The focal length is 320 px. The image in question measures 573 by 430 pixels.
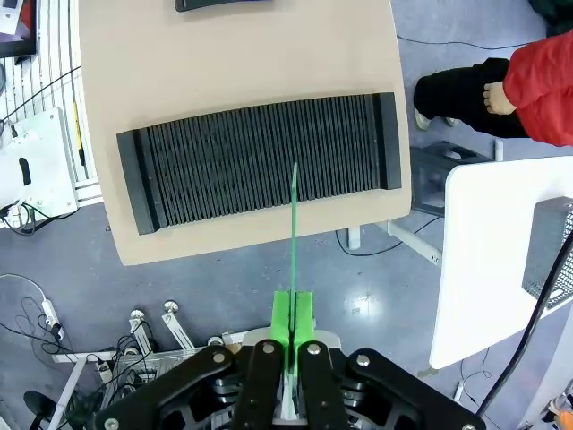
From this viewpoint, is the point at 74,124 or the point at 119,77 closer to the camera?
the point at 119,77

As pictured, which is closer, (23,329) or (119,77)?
(119,77)

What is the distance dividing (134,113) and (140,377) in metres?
1.45

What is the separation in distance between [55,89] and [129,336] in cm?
138.1

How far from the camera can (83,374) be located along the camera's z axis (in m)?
1.59

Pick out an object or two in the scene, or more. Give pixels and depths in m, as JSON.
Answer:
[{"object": "long black ribbed rack", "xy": [225, 157], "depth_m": 0.526}]

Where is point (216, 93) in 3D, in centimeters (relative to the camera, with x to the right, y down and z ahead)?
(-12.0, -22.4, 51.3)

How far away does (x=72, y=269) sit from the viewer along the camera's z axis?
1.41 meters

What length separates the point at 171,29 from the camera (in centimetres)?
46.3

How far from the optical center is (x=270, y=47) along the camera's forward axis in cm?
50.4

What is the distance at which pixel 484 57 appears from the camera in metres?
1.44

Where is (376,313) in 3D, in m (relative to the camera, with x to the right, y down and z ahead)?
(0.536, 0.529, 1.797)

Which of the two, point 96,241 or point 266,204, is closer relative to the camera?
point 266,204

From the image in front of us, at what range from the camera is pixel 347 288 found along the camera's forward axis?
1708 millimetres

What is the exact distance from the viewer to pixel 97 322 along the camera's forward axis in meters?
1.51

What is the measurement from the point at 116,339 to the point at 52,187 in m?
1.27

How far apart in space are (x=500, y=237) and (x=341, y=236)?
0.94 meters

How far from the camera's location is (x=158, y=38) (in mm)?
464
